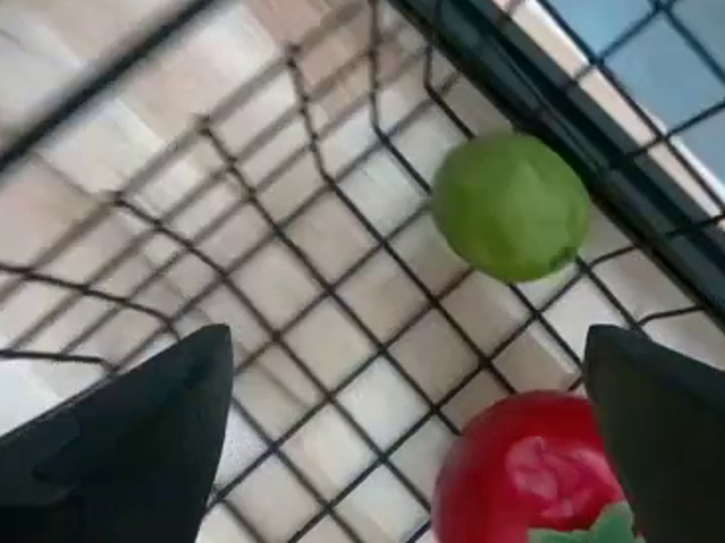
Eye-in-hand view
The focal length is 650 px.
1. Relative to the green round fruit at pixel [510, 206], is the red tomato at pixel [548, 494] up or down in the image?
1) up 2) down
2) down
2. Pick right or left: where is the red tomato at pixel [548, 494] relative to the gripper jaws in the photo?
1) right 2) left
1) right
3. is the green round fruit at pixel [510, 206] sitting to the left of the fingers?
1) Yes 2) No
2) No
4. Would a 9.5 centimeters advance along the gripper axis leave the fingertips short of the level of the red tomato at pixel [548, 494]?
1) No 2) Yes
1) No
